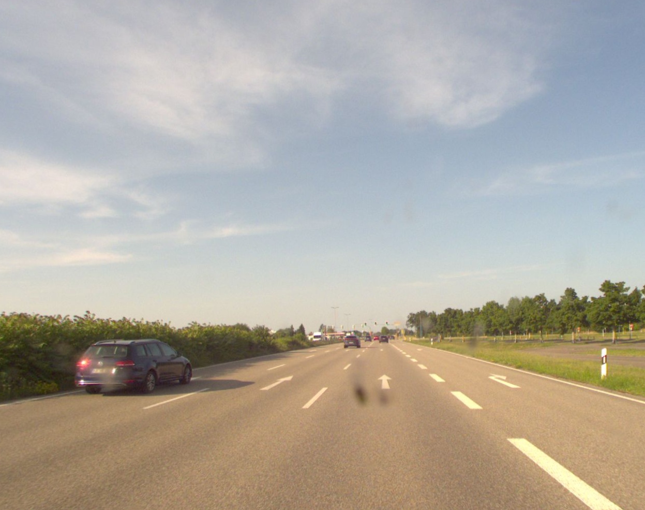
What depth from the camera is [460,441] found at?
6.68 m

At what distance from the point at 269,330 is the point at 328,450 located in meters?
38.8

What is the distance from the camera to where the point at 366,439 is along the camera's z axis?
7.01 m

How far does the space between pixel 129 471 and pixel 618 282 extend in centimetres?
6975

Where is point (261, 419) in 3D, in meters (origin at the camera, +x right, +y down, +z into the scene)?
(-1.09, 2.97, 9.03)

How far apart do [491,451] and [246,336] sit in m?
34.0

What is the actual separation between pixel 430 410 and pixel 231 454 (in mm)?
4617

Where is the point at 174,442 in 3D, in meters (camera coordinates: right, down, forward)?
(-2.17, 2.73, 7.35)

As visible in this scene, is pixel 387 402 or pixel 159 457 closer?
pixel 159 457

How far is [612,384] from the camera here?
12135 millimetres

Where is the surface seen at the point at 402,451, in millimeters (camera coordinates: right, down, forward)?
(1049, 2521, 6185)

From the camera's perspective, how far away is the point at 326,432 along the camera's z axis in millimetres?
7619

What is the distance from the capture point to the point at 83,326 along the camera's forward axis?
58.4 ft

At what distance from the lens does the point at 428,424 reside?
313 inches

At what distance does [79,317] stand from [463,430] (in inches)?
597

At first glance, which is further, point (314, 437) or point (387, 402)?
point (387, 402)

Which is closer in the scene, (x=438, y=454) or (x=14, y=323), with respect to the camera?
(x=438, y=454)

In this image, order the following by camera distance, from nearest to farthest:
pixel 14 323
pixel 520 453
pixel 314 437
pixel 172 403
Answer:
1. pixel 520 453
2. pixel 314 437
3. pixel 172 403
4. pixel 14 323

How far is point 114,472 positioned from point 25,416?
5.84 meters

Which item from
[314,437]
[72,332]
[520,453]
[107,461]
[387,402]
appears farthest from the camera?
[72,332]

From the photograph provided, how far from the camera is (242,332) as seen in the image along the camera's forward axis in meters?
39.6

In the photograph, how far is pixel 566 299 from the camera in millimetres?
70316

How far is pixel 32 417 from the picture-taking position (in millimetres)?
10101
